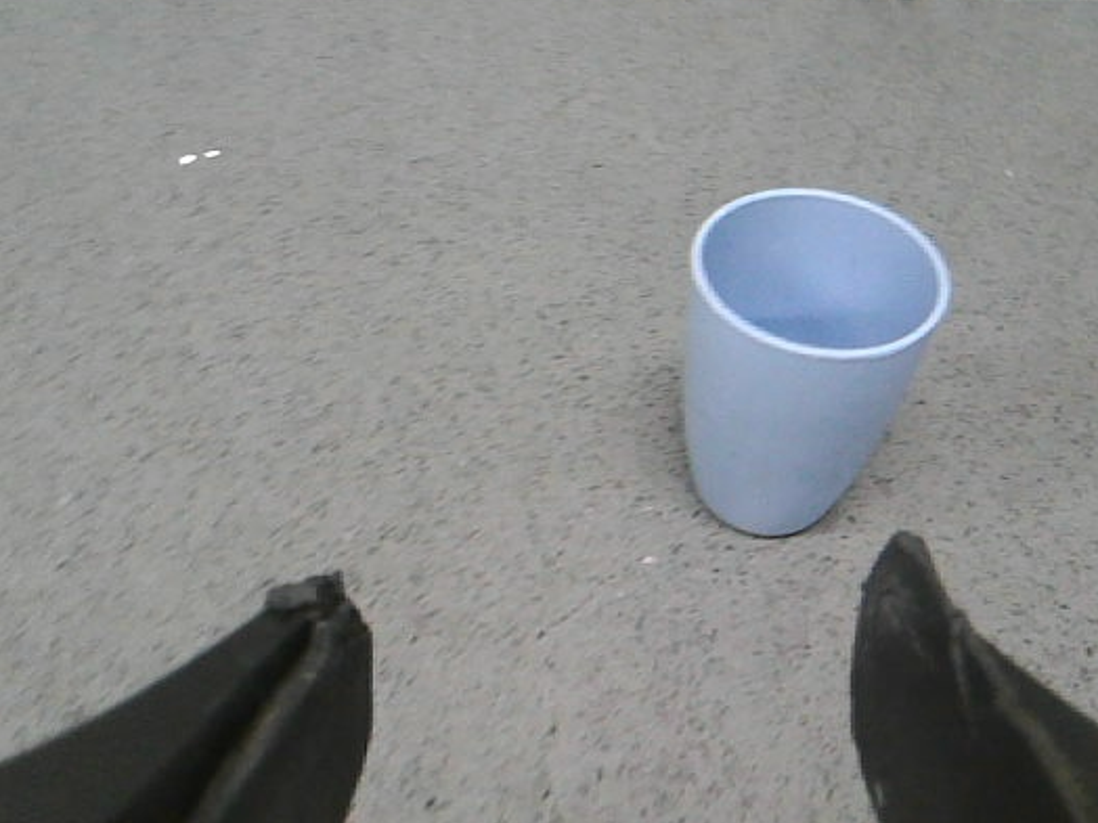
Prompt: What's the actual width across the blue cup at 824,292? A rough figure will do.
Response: 7 cm

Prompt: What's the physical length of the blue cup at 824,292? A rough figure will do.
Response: 12 cm

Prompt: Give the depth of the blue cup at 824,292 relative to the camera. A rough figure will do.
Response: 36 cm

